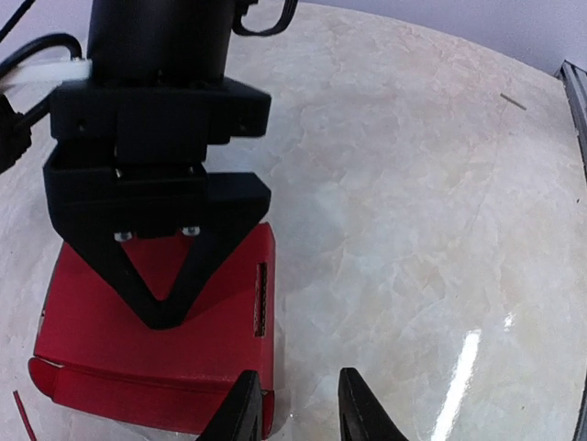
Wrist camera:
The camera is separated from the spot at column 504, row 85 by 27.2 cm.
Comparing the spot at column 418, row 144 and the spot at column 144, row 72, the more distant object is the spot at column 418, row 144.
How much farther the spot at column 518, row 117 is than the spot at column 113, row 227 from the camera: 16.1 cm.
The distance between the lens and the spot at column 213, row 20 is 8.2 cm.
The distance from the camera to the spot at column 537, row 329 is 14.3 cm.
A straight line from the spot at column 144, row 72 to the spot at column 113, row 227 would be 4.5 cm long.
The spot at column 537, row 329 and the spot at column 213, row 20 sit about 21.4 cm from each other.
